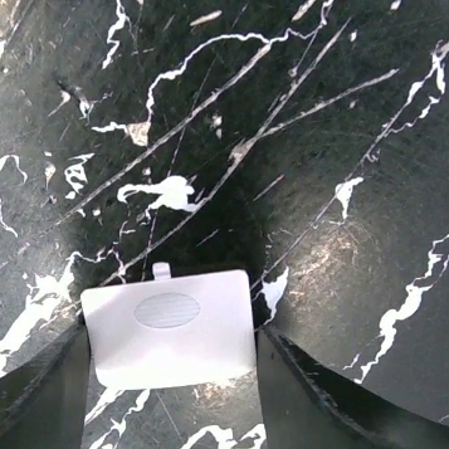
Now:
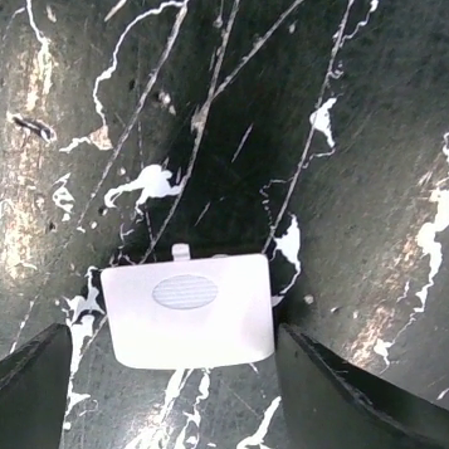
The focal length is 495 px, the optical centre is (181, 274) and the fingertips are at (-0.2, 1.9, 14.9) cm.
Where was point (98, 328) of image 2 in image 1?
[58, 315]
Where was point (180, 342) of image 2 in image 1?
[147, 359]
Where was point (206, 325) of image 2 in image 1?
[178, 344]
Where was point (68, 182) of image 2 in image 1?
[88, 162]
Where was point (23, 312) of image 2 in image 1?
out of view
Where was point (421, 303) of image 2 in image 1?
[362, 376]
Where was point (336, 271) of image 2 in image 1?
[305, 327]
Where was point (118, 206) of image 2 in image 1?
[129, 203]
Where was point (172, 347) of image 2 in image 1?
[138, 364]
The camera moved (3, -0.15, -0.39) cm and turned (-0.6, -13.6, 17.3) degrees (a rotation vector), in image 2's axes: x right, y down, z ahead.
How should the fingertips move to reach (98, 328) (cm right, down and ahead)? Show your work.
Same point in image 1: (58, 315)
Lens distortion: small
With the camera's turn undone = (58, 315) rotated by (0.6, 13.6, -17.3) degrees = (193, 325)
Shift in x = 193 − 98 = 95 px
Pixels from centre = 193 − 181 = 12 px
Depth = (focal length × move right − pixels from centre × move ahead) ÷ shift = (495 × 3 − 12 × (-0.39)) ÷ 95 = (1485 − (-4.68)) ÷ 95 = 1489.68 ÷ 95 = 15.7 cm
Right of the camera = (x − centre x) × depth ÷ focal length = (98 − 181) × 15.7 ÷ 495 = -2.6 cm
Down from the camera = (y − centre y) × depth ÷ focal length = (328 − 274) × 15.7 ÷ 495 = 1.7 cm
From the fingertips = (right, down, depth) − fingertips = (-2.6, 1.7, 15.7) − (-0.2, 1.9, 14.9) = (-2.4, -0.2, 0.8) cm
Between the fingers? maybe
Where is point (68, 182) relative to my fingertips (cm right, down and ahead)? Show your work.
Same point in image 1: (88, 162)
Lens distortion: small
With the camera's turn undone = (88, 162) rotated by (0.6, 13.6, -17.3) degrees = (176, 174)
Shift in x = 176 − 68 = 108 px
Pixels from centre = 176 − 181 = -5 px
Depth = (focal length × move right − pixels from centre × move ahead) ÷ shift = (495 × 3 − (-5) × (-0.39)) ÷ 108 = (1485 − 1.95) ÷ 108 = 1483.05 ÷ 108 = 13.7 cm
Right of the camera = (x − centre x) × depth ÷ focal length = (68 − 181) × 13.7 ÷ 495 = -3.1 cm
Down from the camera = (y − centre y) × depth ÷ focal length = (182 − 274) × 13.7 ÷ 495 = -2.5 cm
From the fingertips = (right, down, depth) − fingertips = (-3.1, -2.5, 13.7) − (-0.2, 1.9, 14.9) = (-2.9, -4.4, -1.2) cm
Between the fingers? no
